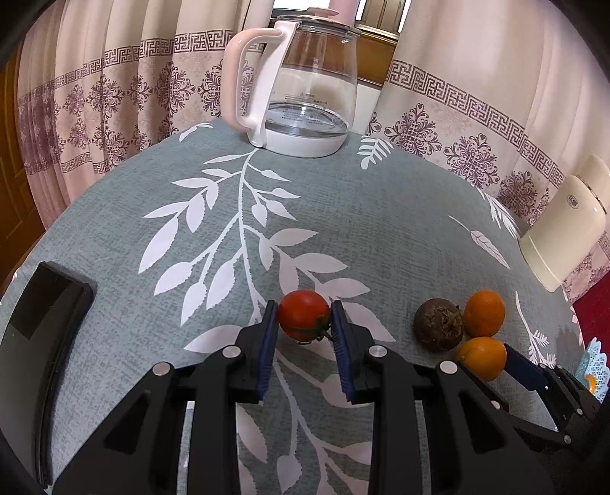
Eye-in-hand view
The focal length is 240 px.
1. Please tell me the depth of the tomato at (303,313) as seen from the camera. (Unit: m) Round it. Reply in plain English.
0.11 m.
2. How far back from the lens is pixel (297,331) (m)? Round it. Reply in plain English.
Roughly 0.11 m.
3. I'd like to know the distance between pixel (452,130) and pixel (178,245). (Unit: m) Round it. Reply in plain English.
Close to 0.52 m.
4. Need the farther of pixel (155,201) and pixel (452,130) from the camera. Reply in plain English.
That's pixel (452,130).
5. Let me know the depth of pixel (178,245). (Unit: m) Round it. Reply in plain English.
Pixel (178,245) sits about 0.15 m away.
